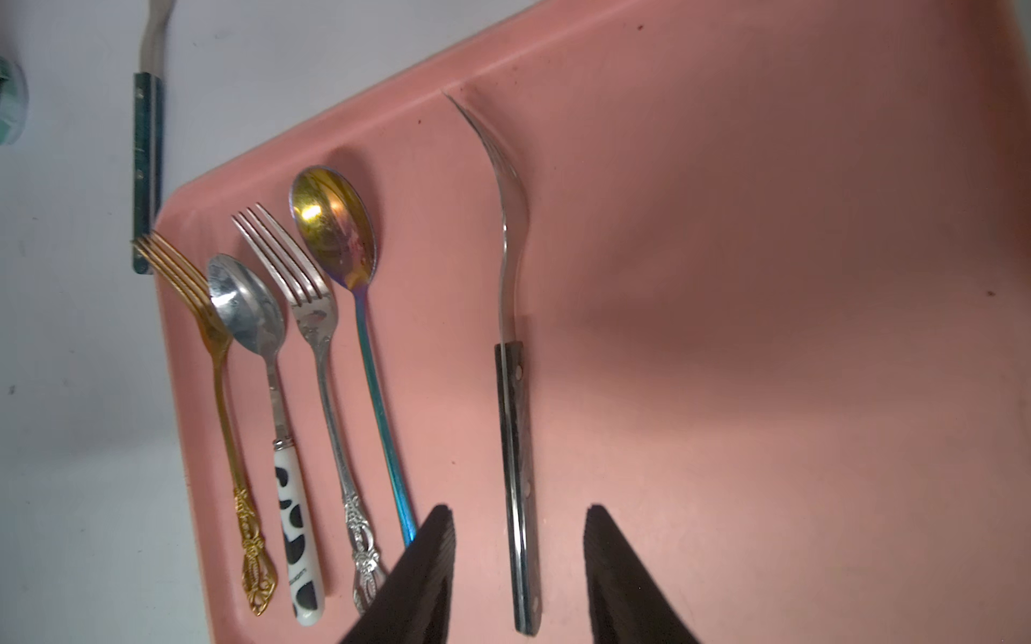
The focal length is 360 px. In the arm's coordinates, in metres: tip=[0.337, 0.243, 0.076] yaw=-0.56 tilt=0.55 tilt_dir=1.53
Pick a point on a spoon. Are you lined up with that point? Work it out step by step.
Spoon: at (248, 312)
Going straight down, the gripper lands at: (562, 445)
Offset right in the image: about -0.168 m
Offset up in the image: about 0.054 m
Image right, in the arm's axes = (cos(yaw), sin(yaw)) = (cos(-0.56), sin(-0.56)) = (0.847, -0.531)
Image up, in the arm's axes = (-sin(yaw), cos(yaw)) = (0.531, 0.847)
Move = offset right * image right + offset up * image up = -0.168 * (0.847, -0.531) + 0.054 * (0.531, 0.847) = (-0.114, 0.135) m
Goal = tip + move = (0.337, 0.243) + (-0.114, 0.135) = (0.223, 0.378) m
Length of the move = sqrt((-0.114)^2 + 0.135^2) = 0.177 m
Lined up (within 0.02 m)? 0.177 >= 0.02, so no
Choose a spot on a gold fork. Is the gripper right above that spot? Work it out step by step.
Gold fork: at (173, 266)
Going straight down, the gripper lands at: (562, 445)
Offset right in the image: about -0.216 m
Offset up in the image: about 0.077 m
Image right, in the arm's axes = (cos(yaw), sin(yaw)) = (cos(-0.56), sin(-0.56)) = (0.847, -0.531)
Image up, in the arm's axes = (-sin(yaw), cos(yaw)) = (0.531, 0.847)
Move = offset right * image right + offset up * image up = -0.216 * (0.847, -0.531) + 0.077 * (0.531, 0.847) = (-0.142, 0.180) m
Goal = tip + move = (0.337, 0.243) + (-0.142, 0.180) = (0.195, 0.423) m
Length of the move = sqrt((-0.142)^2 + 0.180^2) = 0.229 m
Lined up (within 0.02 m)? 0.229 >= 0.02, so no
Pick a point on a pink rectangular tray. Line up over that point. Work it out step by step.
Pink rectangular tray: at (771, 159)
Going straight down, the gripper lands at: (562, 445)
Offset right in the image: about 0.078 m
Offset up in the image: about 0.107 m
Image right, in the arm's axes = (cos(yaw), sin(yaw)) = (cos(-0.56), sin(-0.56)) = (0.847, -0.531)
Image up, in the arm's axes = (-sin(yaw), cos(yaw)) = (0.531, 0.847)
Move = offset right * image right + offset up * image up = 0.078 * (0.847, -0.531) + 0.107 * (0.531, 0.847) = (0.123, 0.049) m
Goal = tip + move = (0.337, 0.243) + (0.123, 0.049) = (0.460, 0.292) m
Length of the move = sqrt(0.123^2 + 0.049^2) = 0.132 m
Lined up to begin with (within 0.02 m)? 0.132 >= 0.02, so no
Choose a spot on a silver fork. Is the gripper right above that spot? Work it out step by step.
Silver fork: at (295, 273)
Going straight down, the gripper lands at: (562, 445)
Offset right in the image: about -0.141 m
Offset up in the image: about 0.073 m
Image right, in the arm's axes = (cos(yaw), sin(yaw)) = (cos(-0.56), sin(-0.56)) = (0.847, -0.531)
Image up, in the arm's axes = (-sin(yaw), cos(yaw)) = (0.531, 0.847)
Move = offset right * image right + offset up * image up = -0.141 * (0.847, -0.531) + 0.073 * (0.531, 0.847) = (-0.081, 0.137) m
Goal = tip + move = (0.337, 0.243) + (-0.081, 0.137) = (0.256, 0.380) m
Length of the move = sqrt((-0.081)^2 + 0.137^2) = 0.159 m
Lined up (within 0.02 m)? 0.159 >= 0.02, so no
